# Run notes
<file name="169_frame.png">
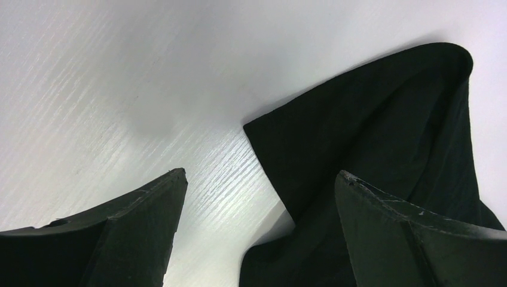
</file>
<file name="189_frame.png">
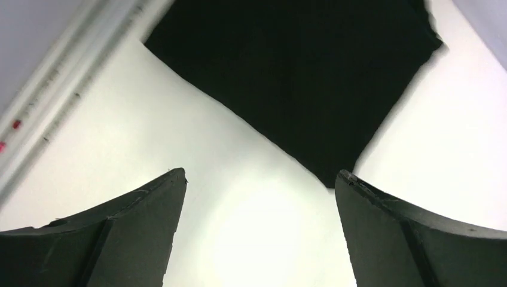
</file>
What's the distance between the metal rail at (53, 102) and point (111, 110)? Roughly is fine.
Looks like 51 mm.
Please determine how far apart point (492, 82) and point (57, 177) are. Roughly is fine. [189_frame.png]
About 575 mm.
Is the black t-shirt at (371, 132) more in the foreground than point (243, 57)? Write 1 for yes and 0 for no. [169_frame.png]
0
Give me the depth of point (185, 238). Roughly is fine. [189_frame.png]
It's roughly 294 mm from the lens.
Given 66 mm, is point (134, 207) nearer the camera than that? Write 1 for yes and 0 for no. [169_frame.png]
0
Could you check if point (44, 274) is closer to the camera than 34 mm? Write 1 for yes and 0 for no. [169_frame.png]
0
